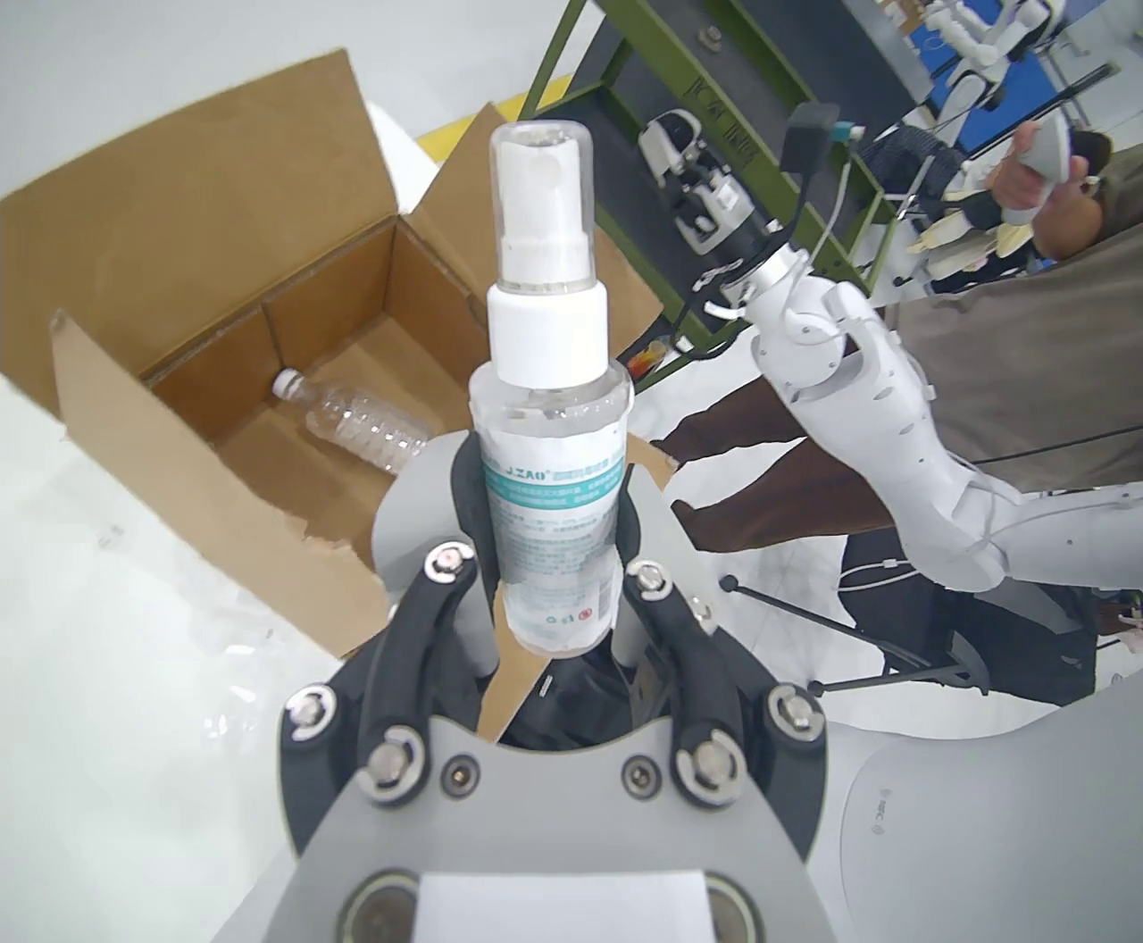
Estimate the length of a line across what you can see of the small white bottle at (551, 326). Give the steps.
Actual size ~ 14.0 cm
Endpoints: (551, 121), (551, 655)
Size in pixels = 655 - 121 = 534 px
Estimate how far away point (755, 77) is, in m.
0.855
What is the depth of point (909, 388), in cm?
40.1
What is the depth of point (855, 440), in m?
0.443
